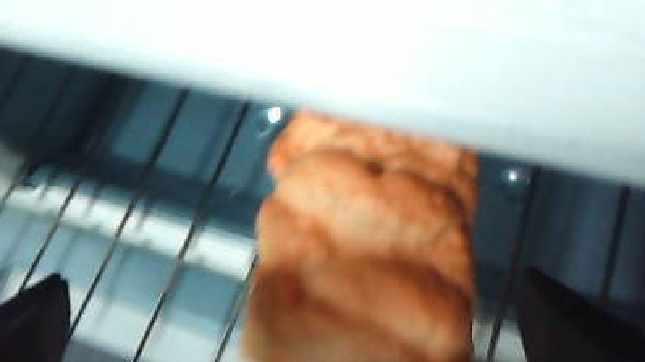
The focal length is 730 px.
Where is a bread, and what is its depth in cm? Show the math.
Position in the image: (362, 332)
Edges: (245, 305), (471, 338)
Span in the image = √((471 − 245)² + (338 − 305)²) = 228 px
Physical span ≈ 4.9 cm
Depth = focal length × physical span ÷ span in the image = 730 × 4.9 ÷ 228 = 15.7 cm
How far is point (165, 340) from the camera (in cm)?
28.2
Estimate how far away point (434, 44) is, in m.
0.083
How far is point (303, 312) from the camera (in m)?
0.154
